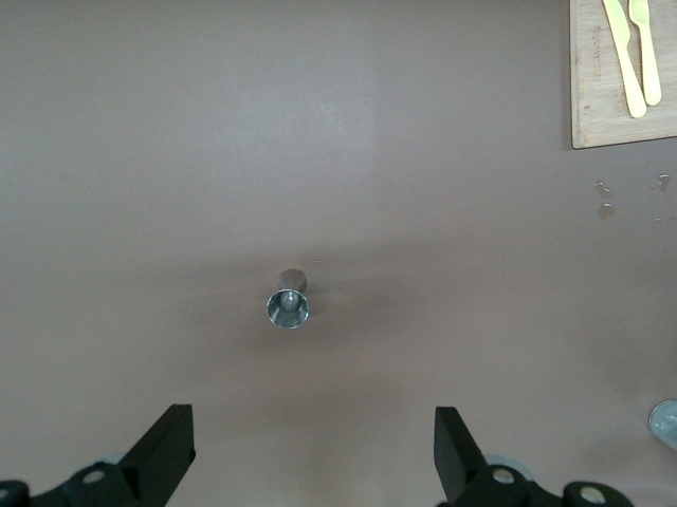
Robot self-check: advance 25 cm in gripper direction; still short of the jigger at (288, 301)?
yes
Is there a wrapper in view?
no
